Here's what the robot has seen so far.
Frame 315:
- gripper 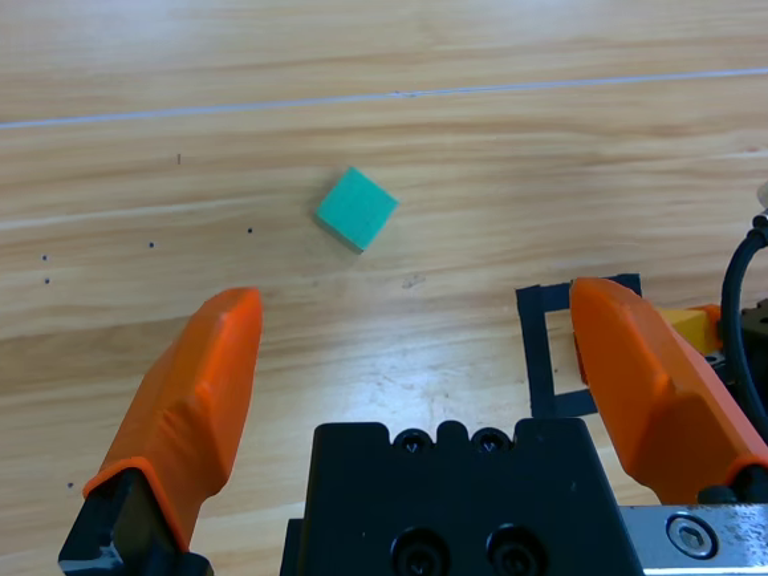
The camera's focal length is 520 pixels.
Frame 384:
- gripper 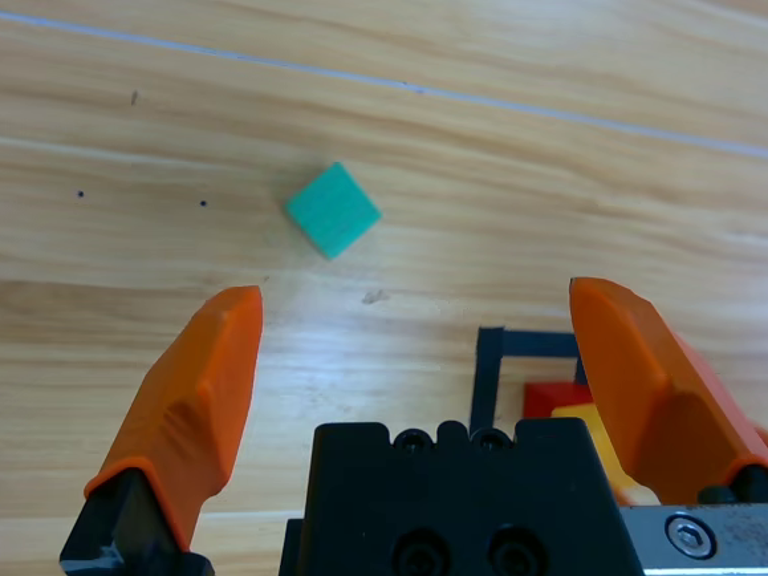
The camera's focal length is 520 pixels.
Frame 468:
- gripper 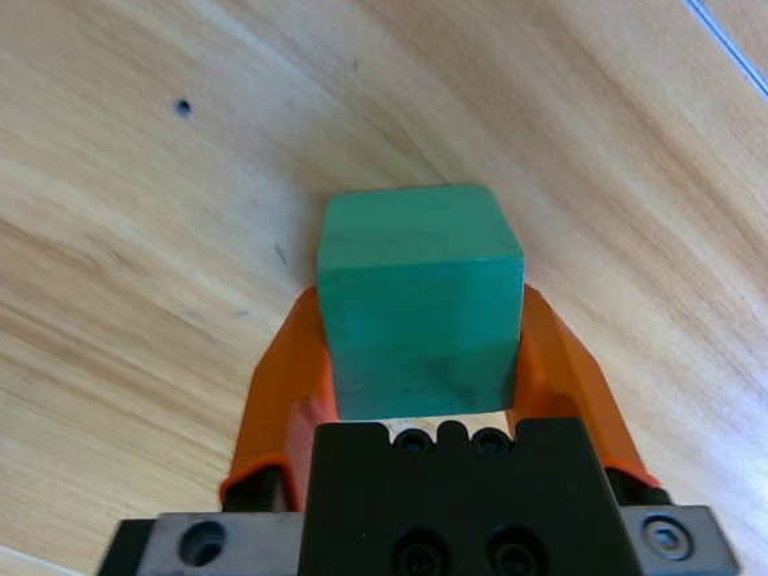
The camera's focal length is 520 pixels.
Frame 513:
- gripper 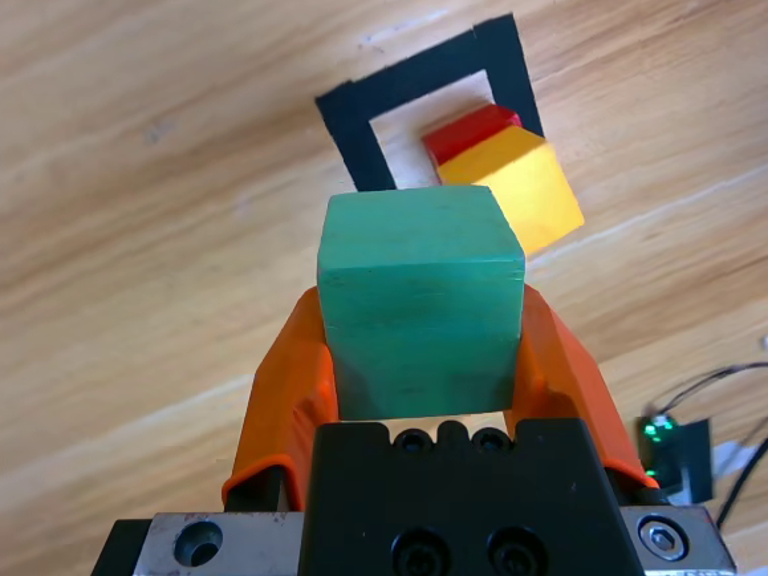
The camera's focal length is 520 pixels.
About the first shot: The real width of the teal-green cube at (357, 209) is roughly 43 millimeters.
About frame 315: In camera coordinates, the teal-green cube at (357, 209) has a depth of 339 millimeters.
